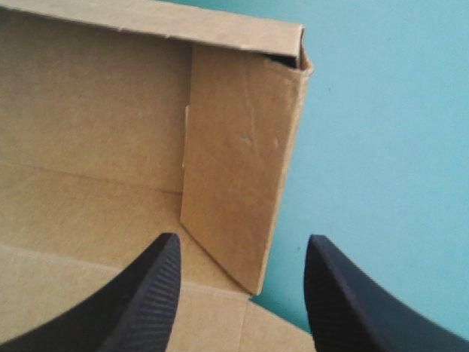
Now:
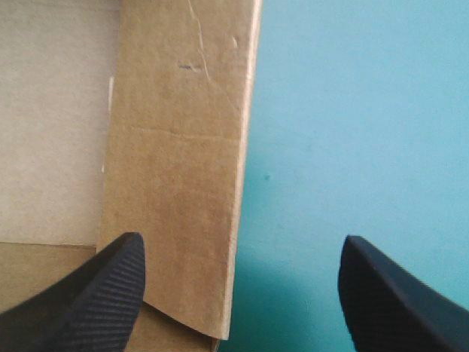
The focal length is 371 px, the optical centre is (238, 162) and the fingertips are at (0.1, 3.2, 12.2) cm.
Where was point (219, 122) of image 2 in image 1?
[262, 185]
